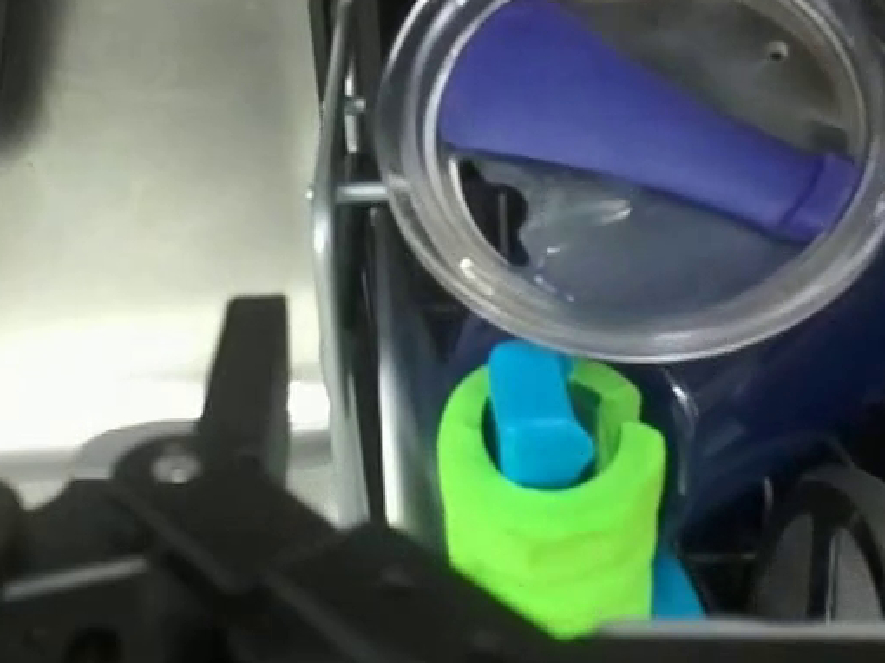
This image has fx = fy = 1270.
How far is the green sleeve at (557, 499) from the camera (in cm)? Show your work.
True size ≈ 3.5 cm
Edges: (442, 505), (661, 494)
Apparent size = √((661 - 442)² + (505 - 494)²) = 219 px
Distance = focal length × true size / apparent size = 1270 × 3.5 / 219 = 20.3 cm
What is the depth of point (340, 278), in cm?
25.6
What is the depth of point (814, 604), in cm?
28.6
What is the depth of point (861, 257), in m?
0.195
